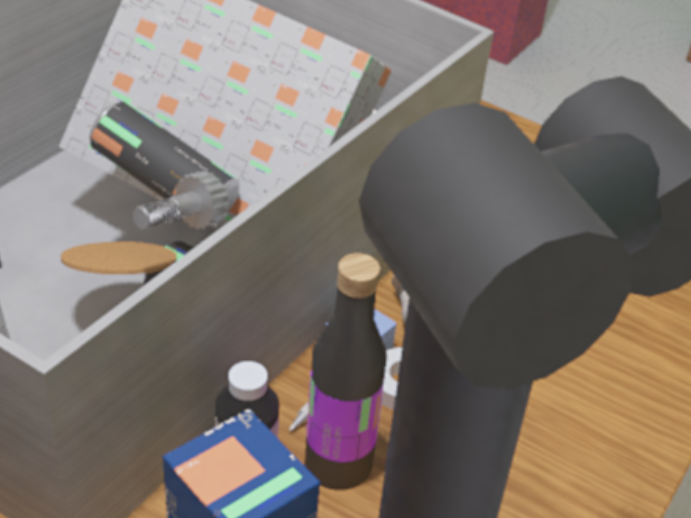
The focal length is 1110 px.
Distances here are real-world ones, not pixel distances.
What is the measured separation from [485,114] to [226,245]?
418 millimetres

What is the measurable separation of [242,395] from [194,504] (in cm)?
19.3

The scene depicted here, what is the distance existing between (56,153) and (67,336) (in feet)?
0.94

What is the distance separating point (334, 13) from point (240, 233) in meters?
0.44

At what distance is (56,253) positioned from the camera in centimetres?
114.9

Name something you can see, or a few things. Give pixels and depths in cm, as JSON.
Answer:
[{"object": "box", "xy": [225, 81], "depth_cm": 106.5}, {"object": "coaster", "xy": [119, 258], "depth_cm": 101.8}]

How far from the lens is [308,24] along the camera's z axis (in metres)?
1.26

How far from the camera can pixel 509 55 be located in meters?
2.70

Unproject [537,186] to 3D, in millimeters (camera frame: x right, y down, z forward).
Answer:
(77, -29, 441)

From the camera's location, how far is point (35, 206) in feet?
3.94

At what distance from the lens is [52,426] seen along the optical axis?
30.46 inches

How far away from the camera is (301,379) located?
3.431ft

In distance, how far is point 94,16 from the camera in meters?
1.23

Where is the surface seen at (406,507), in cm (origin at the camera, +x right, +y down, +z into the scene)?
(3.1, 12.7, 56.3)

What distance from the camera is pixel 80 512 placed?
0.85 m
